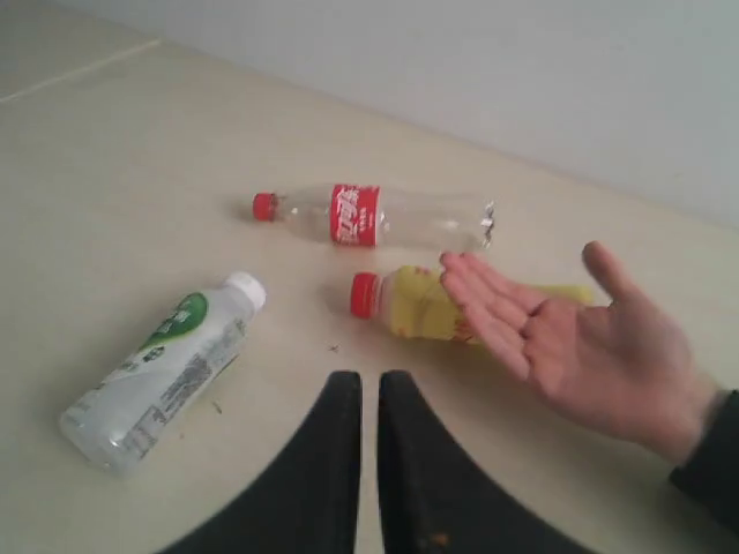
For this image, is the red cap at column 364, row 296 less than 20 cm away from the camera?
no
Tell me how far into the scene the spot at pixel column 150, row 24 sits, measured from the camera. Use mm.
Roughly 1016 mm.
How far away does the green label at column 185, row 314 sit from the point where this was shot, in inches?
Depth: 17.3 in.
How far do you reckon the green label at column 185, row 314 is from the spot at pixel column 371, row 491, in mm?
The distance is about 190 mm.
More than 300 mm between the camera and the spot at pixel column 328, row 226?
yes
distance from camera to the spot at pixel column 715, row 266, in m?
I'd estimate 0.579 m.
